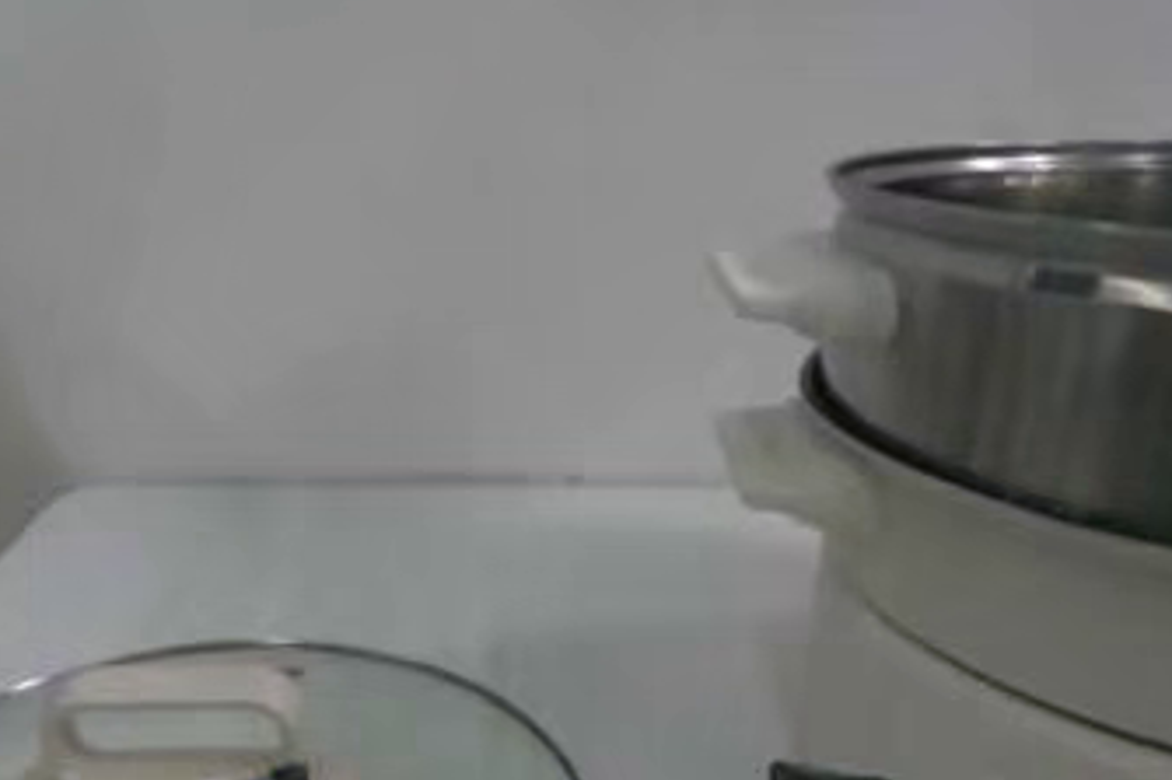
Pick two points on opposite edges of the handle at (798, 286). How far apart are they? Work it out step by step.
Physical size ≈ 5.1 cm
Opposite edges: (718, 286), (893, 286)
Size in the image = 893 - 718 = 175 px
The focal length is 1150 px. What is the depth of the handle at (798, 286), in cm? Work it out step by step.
Depth = focal length · physical size / size in the image = 1150 · 5.1 / 175 = 33.5 cm
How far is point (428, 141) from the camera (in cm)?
65.4
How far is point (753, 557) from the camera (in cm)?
62.6
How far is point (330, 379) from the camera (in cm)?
70.8
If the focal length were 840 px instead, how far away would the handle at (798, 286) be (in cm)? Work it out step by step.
Depth = focal length · physical size / size in the image = 840 · 5.1 / 175 = 24.5 cm
